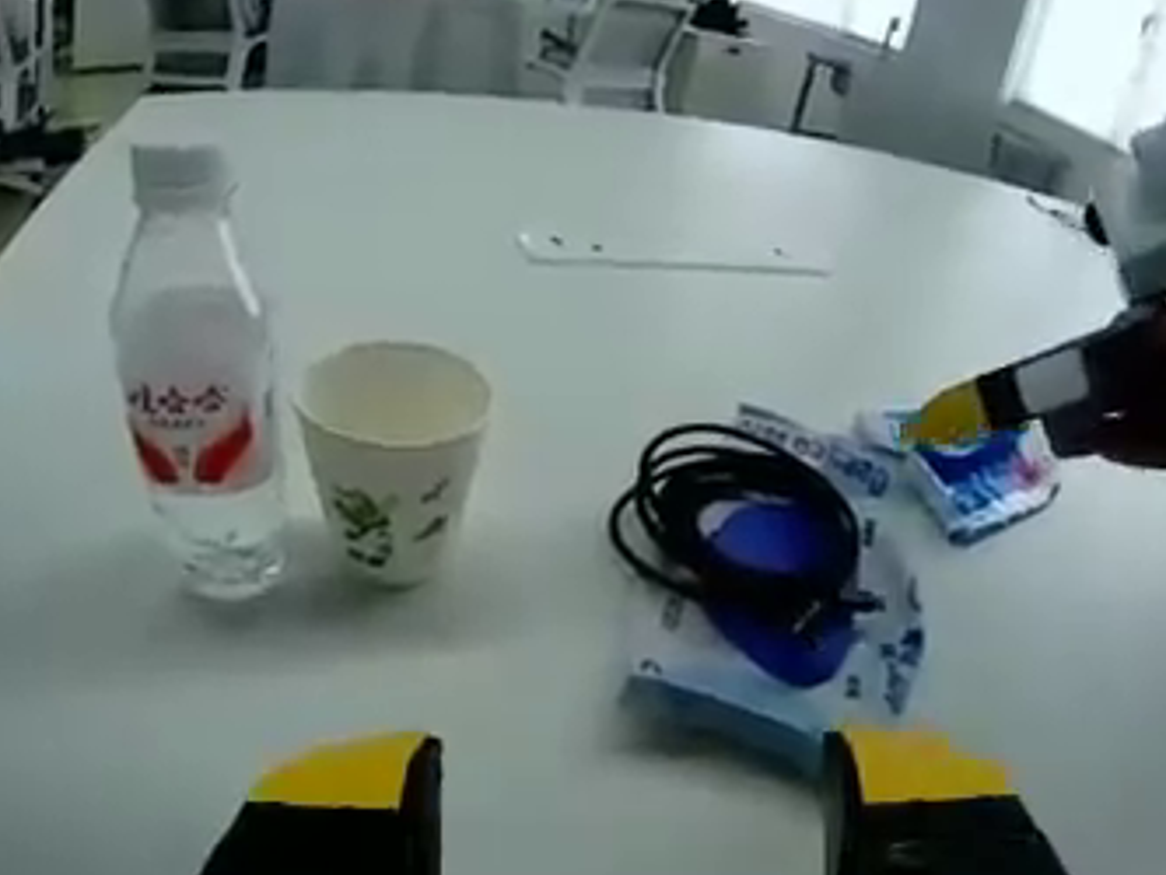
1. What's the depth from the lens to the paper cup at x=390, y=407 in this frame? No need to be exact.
It's 28cm away.
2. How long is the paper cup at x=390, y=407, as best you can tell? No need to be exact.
I'd put the paper cup at x=390, y=407 at 9cm.
